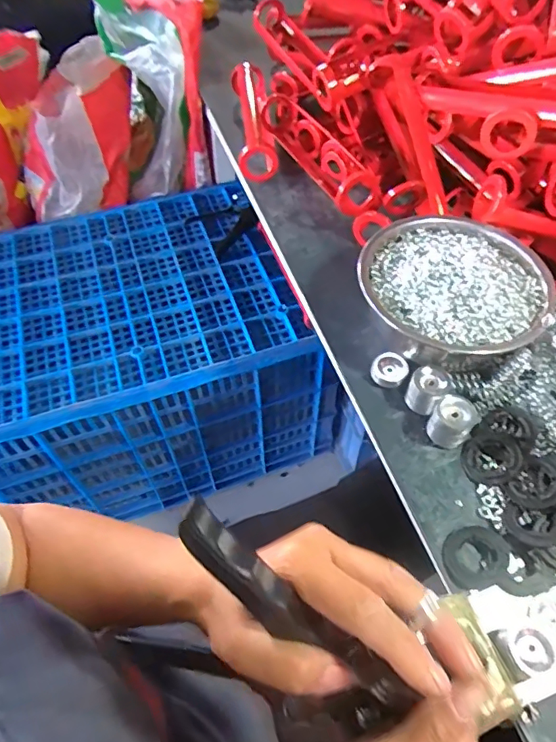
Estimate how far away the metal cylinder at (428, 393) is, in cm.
47.1
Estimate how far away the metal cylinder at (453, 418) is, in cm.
45.2
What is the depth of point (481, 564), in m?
0.403
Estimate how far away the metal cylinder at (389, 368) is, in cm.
50.2
